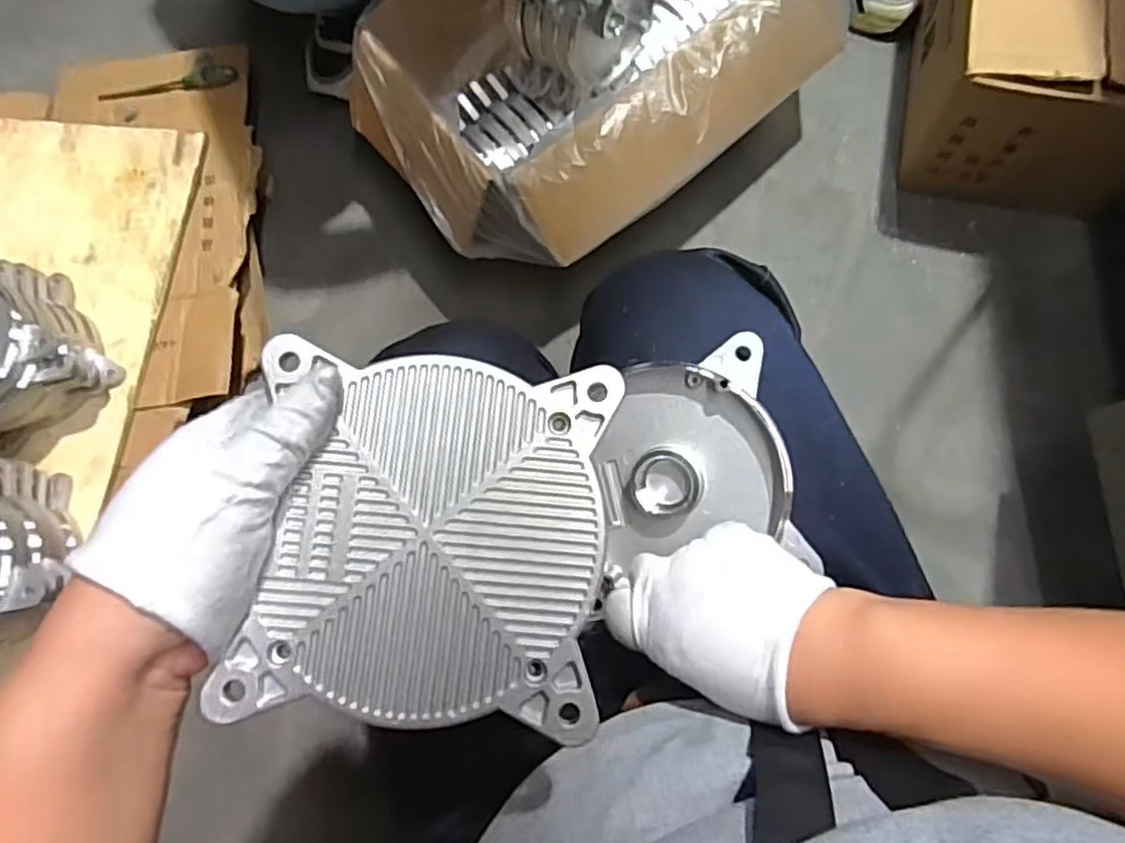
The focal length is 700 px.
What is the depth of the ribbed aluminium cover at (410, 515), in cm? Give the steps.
Endpoints: (200, 689), (600, 719)
Physical size ~ 15.6 cm
Size in pixels = sqrt((600 - 200)**2 + (719 - 689)**2) = 401 px
Depth = focal length * physical size / size in pixels = 700 * 15.6 / 401 = 27.2 cm
